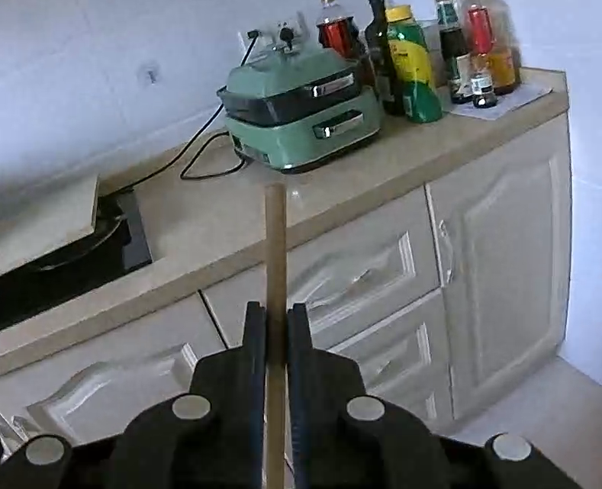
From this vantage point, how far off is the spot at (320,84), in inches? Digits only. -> 28.7
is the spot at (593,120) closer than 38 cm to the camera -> no
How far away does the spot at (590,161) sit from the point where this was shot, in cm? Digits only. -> 85.1
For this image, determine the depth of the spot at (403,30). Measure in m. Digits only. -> 0.815
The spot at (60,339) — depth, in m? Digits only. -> 0.603
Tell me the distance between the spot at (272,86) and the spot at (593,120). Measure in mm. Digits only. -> 652
